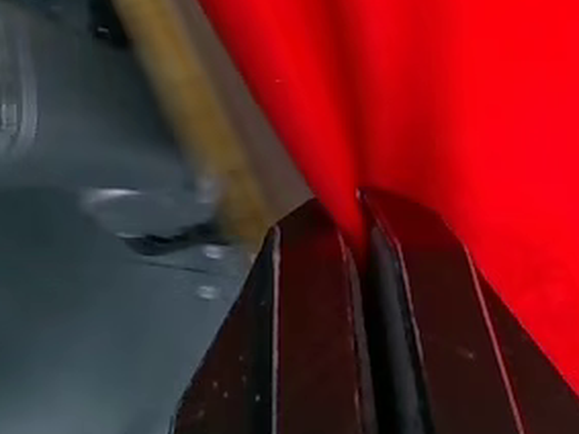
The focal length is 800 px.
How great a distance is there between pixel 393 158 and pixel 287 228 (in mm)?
22

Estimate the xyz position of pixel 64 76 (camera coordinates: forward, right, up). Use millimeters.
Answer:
(395, -111, 69)

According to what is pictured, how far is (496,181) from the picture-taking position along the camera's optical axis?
0.100m

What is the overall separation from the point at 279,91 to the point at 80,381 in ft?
2.740

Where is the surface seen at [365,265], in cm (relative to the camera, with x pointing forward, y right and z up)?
(8.1, 0.8, -0.5)

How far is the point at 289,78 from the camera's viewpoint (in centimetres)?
8.4

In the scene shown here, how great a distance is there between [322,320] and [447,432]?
0.048ft

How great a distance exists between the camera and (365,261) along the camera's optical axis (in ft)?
0.267

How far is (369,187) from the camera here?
0.087 m

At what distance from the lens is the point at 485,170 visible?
10.0 centimetres

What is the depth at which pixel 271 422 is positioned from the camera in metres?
0.063

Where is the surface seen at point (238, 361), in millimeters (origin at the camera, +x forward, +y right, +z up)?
(69, -4, -12)

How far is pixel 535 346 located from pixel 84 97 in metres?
0.365

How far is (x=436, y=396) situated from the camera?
64 mm

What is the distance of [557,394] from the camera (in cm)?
6.7

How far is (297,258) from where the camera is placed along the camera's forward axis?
0.254 feet

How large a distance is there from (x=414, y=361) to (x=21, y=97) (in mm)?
339
